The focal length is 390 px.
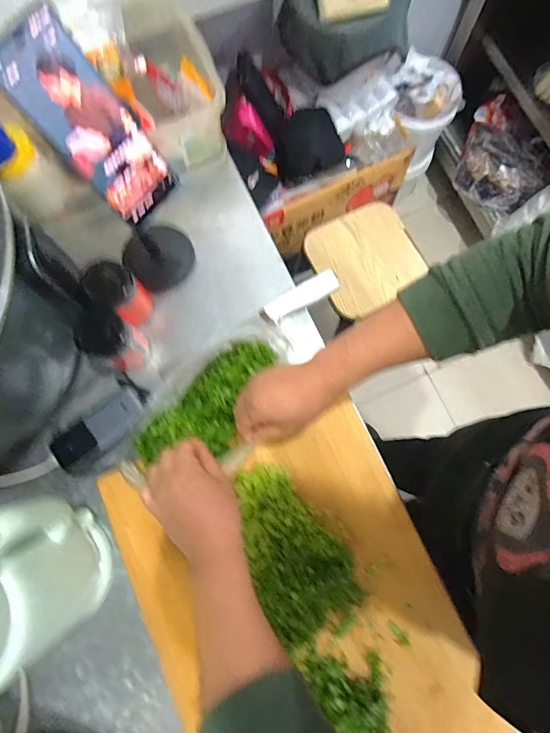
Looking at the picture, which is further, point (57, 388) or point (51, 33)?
point (57, 388)

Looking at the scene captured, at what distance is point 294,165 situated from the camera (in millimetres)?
965

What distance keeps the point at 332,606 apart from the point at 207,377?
338 millimetres

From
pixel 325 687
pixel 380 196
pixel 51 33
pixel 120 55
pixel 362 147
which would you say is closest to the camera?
pixel 51 33

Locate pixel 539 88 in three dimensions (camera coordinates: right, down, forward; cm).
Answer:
(70.1, -73.6, 103.6)

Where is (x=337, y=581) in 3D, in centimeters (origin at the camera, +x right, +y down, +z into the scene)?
(7.7, 26.5, 46.9)

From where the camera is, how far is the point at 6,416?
0.491 m

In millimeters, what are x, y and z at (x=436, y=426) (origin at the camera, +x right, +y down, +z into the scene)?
(549, 204, 1294)

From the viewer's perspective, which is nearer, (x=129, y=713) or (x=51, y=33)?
(x=51, y=33)

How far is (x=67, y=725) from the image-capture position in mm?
476

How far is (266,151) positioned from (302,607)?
3.226 feet

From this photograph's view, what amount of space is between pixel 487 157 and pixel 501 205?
154mm

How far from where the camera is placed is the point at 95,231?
0.646 m

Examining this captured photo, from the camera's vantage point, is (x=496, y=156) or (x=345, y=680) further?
(x=496, y=156)

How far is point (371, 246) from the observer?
1013 mm

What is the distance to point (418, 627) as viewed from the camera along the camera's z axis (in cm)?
48.5

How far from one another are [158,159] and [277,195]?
62.8 cm

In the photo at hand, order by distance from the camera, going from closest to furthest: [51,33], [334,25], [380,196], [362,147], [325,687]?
[51,33] < [325,687] < [334,25] < [362,147] < [380,196]

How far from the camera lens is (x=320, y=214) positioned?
104.7cm

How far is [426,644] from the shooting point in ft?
1.577

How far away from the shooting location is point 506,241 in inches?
13.20

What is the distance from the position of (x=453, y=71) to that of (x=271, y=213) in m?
0.723

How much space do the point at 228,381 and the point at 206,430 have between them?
7.0cm
